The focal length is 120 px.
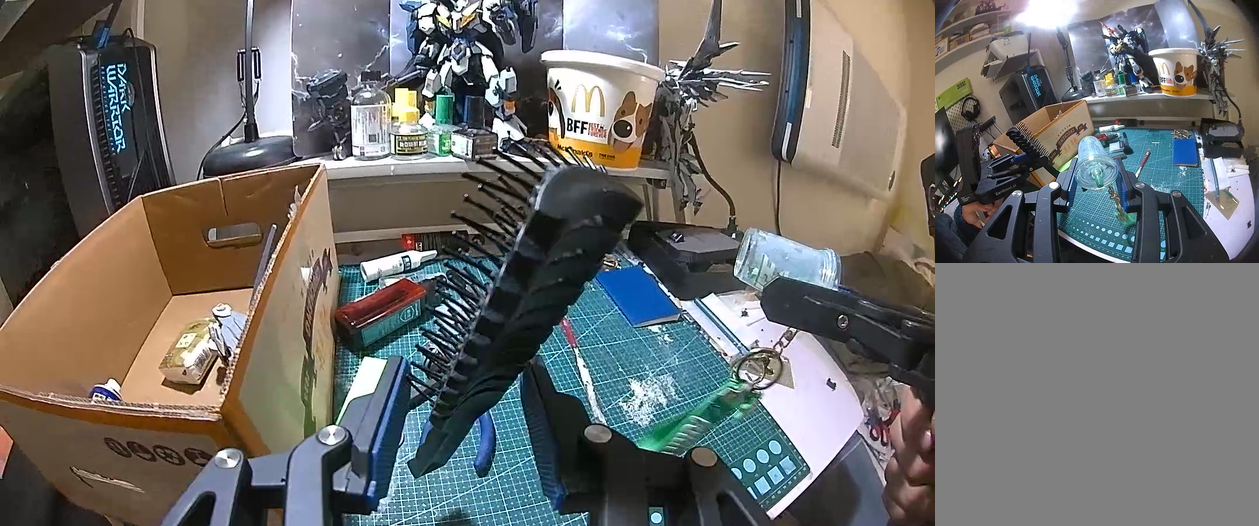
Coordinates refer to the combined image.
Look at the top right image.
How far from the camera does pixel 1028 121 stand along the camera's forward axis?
0.542 metres

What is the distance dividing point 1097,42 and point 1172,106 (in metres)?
0.447

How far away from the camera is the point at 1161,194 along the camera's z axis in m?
0.067

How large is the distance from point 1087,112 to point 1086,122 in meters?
0.043

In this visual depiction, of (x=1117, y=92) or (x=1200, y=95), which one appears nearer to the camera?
(x=1200, y=95)

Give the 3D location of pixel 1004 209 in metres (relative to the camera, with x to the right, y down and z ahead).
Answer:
(-0.053, 0.046, 0.047)

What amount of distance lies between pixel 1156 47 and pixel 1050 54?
64.2cm

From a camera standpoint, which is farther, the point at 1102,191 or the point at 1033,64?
the point at 1033,64

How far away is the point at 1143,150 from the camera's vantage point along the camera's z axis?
375 millimetres

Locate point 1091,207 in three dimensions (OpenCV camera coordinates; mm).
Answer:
(-9, 178, 249)

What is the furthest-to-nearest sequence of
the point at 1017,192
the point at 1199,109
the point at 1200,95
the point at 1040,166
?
the point at 1199,109 → the point at 1200,95 → the point at 1040,166 → the point at 1017,192

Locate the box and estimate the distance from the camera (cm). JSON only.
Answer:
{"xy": [1066, 129], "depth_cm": 40.6}

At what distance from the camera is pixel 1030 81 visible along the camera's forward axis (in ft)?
1.877

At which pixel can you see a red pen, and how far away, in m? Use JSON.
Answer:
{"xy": [1144, 160], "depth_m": 0.333}

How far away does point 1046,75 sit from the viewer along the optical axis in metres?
0.655

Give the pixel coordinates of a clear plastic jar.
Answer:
(1095, 162)

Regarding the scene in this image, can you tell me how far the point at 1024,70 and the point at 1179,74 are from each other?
727mm

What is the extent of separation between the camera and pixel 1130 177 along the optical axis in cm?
8.5

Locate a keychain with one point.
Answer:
[1117, 200]

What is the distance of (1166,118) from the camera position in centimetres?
45.5

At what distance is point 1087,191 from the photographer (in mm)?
293
